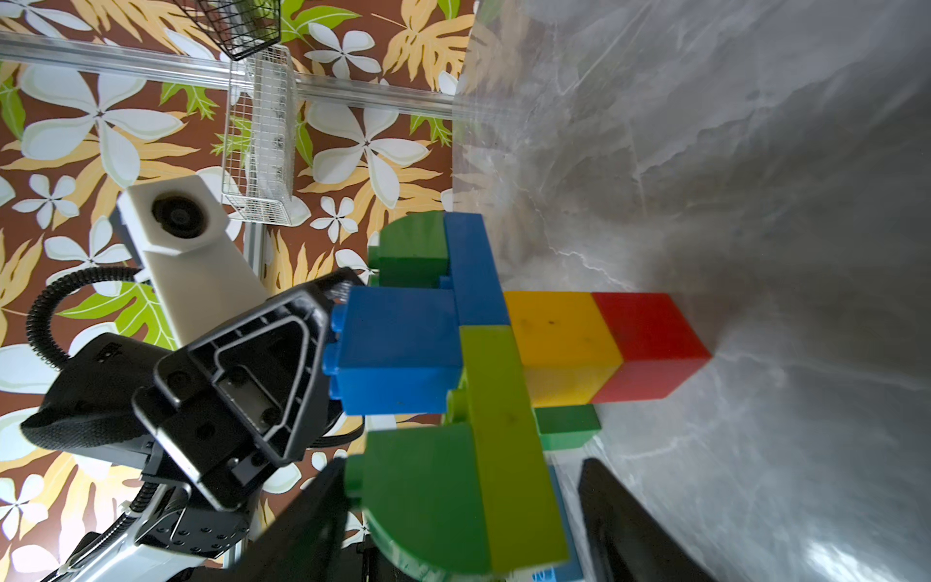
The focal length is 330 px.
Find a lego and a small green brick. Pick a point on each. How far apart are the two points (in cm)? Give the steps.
Lego: pixel (664, 352), depth ≈ 12.2 cm
Small green brick: pixel (409, 257), depth ≈ 13.4 cm
Offset across the image ≈ 10.3 cm
Depth offset = 13.4 - 12.2 = 1.2 cm
Straight-line distance = √(offset across the image² + depth offset²) = √(10.3² + 1.2²) = 10.4 cm
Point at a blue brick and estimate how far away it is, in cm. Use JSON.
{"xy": [473, 273], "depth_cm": 13.1}
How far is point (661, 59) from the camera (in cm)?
14.9
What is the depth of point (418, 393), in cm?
10.9
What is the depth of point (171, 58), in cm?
65.1
